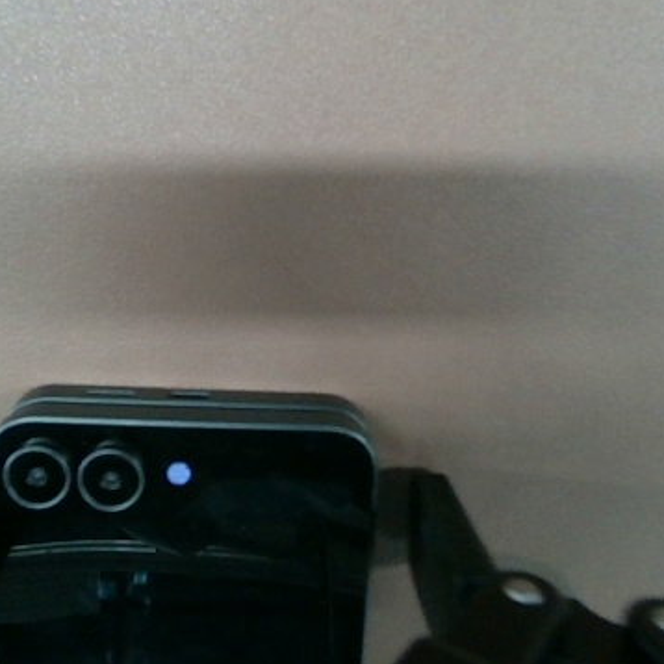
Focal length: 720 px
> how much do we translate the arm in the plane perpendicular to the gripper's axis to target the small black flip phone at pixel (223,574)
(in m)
0.003 meters right; 0.001 meters down.
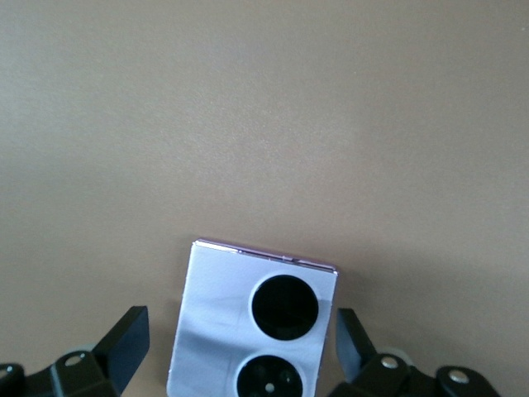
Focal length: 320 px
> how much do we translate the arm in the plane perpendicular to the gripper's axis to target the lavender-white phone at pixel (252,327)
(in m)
0.004 meters right; 0.003 meters down.
